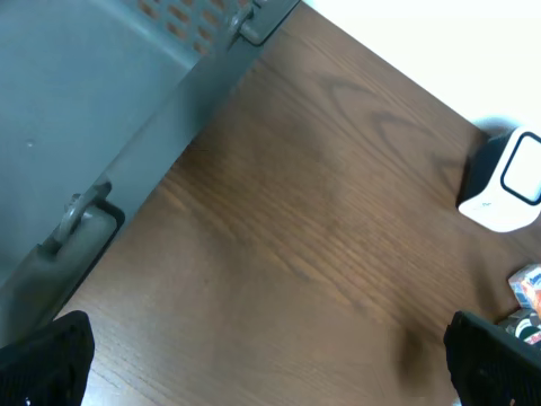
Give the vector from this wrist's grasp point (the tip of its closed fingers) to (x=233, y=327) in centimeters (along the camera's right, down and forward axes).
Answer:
(-3.7, 9.8, 29.1)

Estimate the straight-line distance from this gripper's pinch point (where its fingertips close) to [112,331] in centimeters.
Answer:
30.8

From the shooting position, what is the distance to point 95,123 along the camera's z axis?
38.9cm

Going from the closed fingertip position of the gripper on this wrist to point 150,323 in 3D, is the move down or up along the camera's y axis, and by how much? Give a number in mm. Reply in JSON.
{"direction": "down", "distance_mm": 85}

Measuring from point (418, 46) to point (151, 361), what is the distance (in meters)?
0.514

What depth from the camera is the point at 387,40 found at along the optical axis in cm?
52.0

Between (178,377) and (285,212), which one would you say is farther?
(285,212)

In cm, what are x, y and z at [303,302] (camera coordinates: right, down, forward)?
(3.8, 11.4, 41.7)

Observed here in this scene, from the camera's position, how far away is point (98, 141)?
386 mm

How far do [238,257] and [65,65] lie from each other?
0.281m

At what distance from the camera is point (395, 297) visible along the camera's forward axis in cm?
45.7

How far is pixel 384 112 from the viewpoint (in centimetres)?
52.1

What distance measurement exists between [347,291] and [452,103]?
34.2 cm

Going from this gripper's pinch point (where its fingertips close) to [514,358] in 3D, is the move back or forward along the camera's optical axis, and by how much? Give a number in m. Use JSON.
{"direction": "back", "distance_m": 0.025}

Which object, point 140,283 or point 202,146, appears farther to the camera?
point 202,146

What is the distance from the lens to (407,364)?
1.452 ft

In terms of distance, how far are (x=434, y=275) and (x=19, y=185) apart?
494 millimetres

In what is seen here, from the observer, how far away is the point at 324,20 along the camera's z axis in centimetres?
52.5

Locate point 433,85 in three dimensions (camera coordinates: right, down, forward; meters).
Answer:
(0.244, -0.177, 0.549)

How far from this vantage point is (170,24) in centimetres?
42.0

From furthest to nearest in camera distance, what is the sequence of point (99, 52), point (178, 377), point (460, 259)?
1. point (460, 259)
2. point (99, 52)
3. point (178, 377)

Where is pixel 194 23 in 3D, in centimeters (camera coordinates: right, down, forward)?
(-8.4, -19.8, 40.1)

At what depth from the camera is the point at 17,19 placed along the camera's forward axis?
388 millimetres

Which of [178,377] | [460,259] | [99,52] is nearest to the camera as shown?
[178,377]

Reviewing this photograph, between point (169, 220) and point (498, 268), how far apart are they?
46.0 centimetres

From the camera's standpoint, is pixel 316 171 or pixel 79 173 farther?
pixel 316 171

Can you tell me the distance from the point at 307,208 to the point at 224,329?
0.553ft
